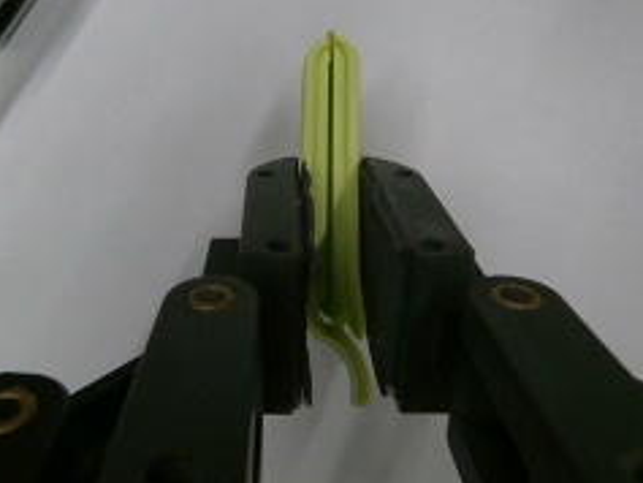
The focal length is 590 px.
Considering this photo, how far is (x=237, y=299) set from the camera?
0.072 meters

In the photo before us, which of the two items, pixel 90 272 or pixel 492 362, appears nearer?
pixel 492 362

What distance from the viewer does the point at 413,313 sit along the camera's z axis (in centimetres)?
7.8

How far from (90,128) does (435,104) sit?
0.081m

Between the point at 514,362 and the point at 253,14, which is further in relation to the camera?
the point at 253,14

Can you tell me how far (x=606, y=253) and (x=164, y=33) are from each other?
114 millimetres

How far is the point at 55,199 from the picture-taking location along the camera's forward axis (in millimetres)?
129

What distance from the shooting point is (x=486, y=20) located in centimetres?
14.4

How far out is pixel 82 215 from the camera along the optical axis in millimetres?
128

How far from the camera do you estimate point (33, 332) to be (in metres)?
0.121

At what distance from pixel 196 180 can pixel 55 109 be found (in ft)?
0.127

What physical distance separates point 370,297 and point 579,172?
70 mm

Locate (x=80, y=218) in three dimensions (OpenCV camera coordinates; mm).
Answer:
(-54, -5, 128)

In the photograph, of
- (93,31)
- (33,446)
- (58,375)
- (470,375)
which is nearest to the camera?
(33,446)

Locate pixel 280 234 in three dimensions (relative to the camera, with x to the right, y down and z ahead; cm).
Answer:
(-0.6, -0.1, 8.2)

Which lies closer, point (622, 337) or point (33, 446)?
point (33, 446)

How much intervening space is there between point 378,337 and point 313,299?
0.041 ft

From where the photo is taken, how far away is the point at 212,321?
0.068 meters

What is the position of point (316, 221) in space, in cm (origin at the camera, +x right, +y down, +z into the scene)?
(-0.1, -0.3, 9.5)

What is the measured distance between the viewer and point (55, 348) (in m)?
0.121

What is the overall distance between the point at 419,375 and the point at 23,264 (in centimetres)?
9.0

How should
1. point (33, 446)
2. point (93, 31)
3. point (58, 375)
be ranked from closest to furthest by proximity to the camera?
point (33, 446), point (58, 375), point (93, 31)

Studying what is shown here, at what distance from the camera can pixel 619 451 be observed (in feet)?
0.171
